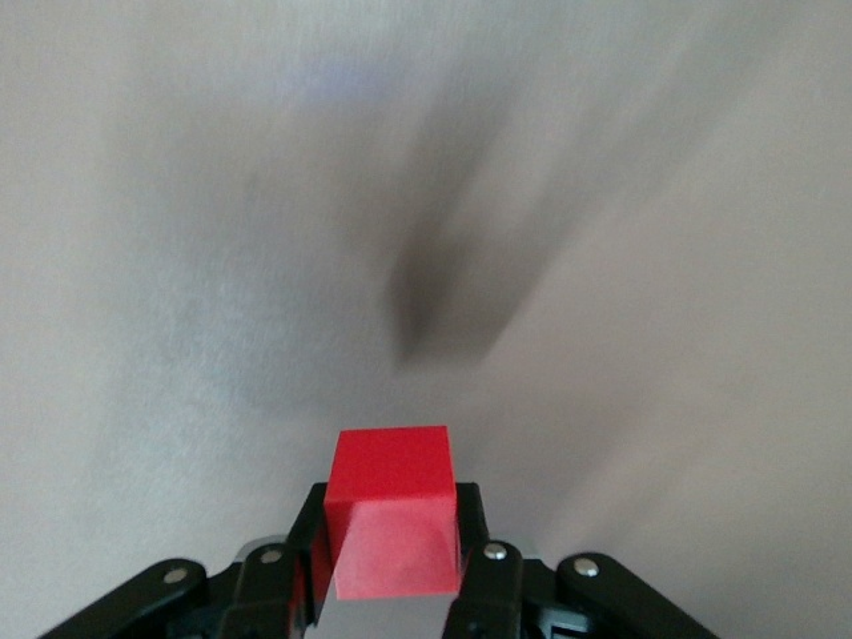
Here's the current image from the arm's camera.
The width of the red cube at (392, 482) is three centimetres.
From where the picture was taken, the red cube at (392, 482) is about fourteen centimetres away.
